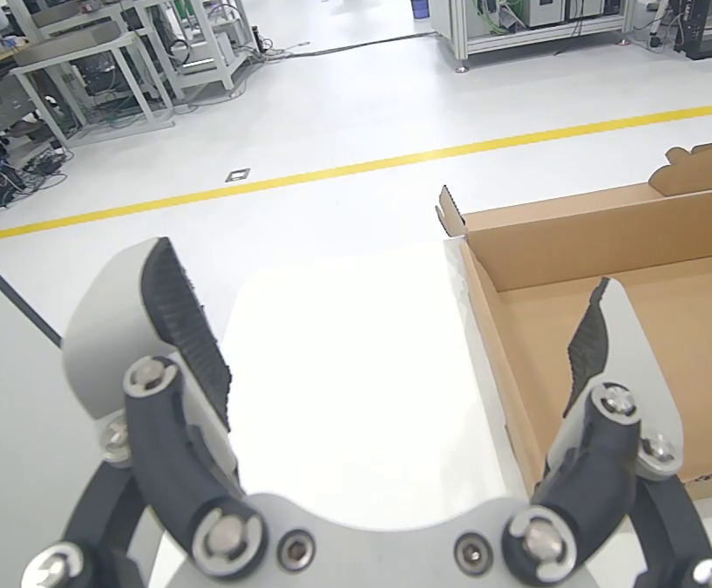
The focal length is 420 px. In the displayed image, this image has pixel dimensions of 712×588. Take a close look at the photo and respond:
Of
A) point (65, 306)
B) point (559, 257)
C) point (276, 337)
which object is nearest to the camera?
point (559, 257)

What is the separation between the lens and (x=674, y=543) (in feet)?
0.222

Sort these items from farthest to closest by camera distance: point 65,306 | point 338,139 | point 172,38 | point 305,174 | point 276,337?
point 172,38 → point 338,139 → point 305,174 → point 65,306 → point 276,337

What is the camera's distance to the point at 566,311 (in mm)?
362

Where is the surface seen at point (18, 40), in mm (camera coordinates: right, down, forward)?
(-2722, -2018, 3179)

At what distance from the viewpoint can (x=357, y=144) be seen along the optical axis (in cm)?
225.9

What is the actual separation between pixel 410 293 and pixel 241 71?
12.824ft

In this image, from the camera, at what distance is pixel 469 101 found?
2.333 meters

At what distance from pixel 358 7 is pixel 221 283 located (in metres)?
4.259

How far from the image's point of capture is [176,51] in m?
3.400

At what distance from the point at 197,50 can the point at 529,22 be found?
2.620m

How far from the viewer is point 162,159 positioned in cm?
268.4

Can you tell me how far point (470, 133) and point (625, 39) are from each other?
160.5cm

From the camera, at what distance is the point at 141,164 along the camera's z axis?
2689mm

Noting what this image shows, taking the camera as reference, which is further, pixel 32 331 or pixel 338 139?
pixel 338 139

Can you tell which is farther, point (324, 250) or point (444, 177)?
point (444, 177)

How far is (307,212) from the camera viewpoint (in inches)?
73.98

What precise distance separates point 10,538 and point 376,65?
338.5cm

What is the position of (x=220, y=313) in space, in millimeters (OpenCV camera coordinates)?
(-488, 69, 1538)

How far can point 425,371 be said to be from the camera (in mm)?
361

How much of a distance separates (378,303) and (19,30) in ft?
14.928

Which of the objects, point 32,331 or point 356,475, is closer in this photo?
point 356,475

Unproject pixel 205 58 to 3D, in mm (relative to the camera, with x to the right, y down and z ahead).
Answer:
(-1267, -1957, 3369)
